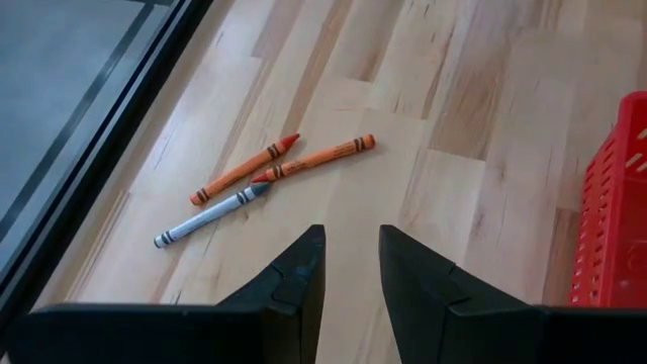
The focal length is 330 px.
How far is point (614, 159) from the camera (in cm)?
14.9
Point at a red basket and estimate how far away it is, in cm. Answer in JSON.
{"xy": [610, 272], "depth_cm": 13.3}
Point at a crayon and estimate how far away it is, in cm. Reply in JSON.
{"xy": [362, 143], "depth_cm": 22.9}
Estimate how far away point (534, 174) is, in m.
0.207
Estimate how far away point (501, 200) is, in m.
0.205
